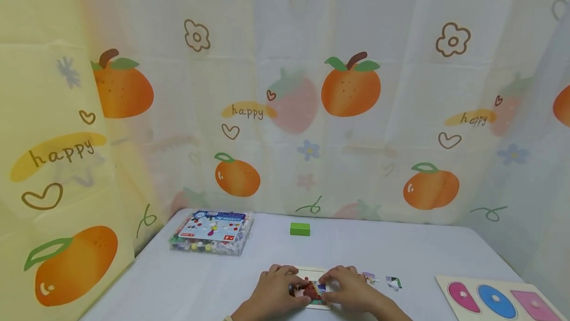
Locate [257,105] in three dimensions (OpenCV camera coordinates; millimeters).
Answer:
(-74, -165, 611)

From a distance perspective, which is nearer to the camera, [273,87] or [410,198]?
[273,87]

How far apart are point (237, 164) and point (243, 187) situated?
99 millimetres

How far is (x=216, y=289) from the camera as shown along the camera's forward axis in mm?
540

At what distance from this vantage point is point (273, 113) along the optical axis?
0.62m

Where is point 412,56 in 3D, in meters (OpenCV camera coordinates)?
(0.306, -0.278, 0.543)

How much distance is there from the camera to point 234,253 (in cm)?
62.7

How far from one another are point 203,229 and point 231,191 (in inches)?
6.42

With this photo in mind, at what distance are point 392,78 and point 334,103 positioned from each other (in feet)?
0.51

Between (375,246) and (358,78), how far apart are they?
523mm

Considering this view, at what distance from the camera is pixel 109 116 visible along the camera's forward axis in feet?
1.90

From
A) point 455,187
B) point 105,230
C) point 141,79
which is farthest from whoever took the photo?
point 455,187

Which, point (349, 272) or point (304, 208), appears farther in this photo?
point (304, 208)

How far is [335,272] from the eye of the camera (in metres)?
0.52

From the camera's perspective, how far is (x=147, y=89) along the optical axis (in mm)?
581

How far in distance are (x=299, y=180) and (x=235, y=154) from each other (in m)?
0.22

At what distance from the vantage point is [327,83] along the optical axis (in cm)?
57.1

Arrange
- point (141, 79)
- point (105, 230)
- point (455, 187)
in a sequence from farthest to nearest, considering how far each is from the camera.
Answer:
point (455, 187)
point (141, 79)
point (105, 230)

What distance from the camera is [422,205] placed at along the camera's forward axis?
725mm

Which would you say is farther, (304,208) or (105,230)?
(304,208)

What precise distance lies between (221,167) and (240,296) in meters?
0.41

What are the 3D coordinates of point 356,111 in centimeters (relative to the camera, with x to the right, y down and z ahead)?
(19.2, -14.7, 60.6)

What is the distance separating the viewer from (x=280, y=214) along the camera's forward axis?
0.79 m
